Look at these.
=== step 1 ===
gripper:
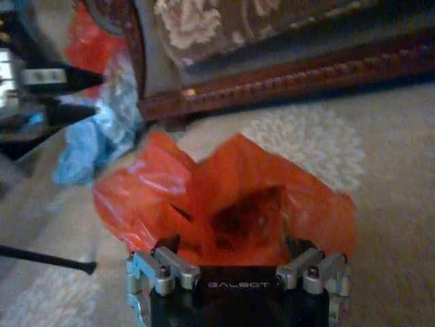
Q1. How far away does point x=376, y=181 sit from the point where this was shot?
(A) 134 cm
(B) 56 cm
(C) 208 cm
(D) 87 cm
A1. (B)

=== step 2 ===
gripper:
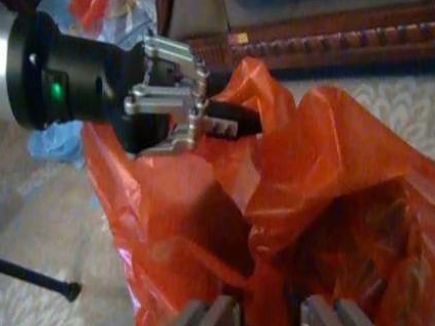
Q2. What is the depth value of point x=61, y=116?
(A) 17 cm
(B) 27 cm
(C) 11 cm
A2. (B)

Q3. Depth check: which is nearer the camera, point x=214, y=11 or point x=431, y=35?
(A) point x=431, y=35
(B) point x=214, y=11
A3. (A)

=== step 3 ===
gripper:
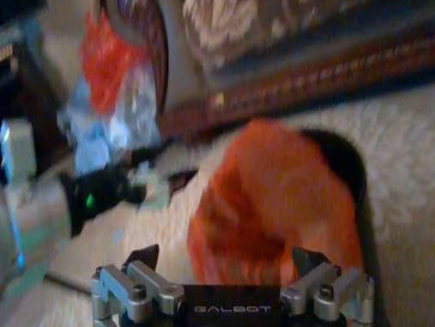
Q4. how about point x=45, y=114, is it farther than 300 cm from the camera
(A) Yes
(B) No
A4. (B)

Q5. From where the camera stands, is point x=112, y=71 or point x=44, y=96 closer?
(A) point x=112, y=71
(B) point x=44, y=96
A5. (A)

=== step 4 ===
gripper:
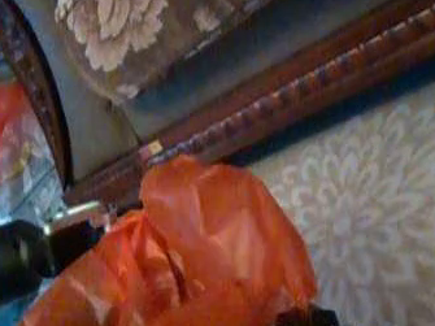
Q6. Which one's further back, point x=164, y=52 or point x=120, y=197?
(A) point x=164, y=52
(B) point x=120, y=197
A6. (B)

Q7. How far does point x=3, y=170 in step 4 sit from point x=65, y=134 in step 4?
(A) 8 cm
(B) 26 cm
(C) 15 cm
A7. (B)

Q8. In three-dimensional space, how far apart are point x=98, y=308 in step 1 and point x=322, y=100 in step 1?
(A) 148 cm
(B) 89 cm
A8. (B)

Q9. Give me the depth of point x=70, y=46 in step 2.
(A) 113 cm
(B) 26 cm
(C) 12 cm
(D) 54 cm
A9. (B)

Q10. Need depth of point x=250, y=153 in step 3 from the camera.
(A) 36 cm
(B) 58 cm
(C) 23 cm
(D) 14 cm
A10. (A)

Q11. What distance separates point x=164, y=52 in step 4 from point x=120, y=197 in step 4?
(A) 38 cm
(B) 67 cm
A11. (A)

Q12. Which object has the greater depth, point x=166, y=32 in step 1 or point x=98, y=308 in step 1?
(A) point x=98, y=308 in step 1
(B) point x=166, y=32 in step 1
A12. (B)

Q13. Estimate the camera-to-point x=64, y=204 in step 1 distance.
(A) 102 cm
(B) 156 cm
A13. (A)

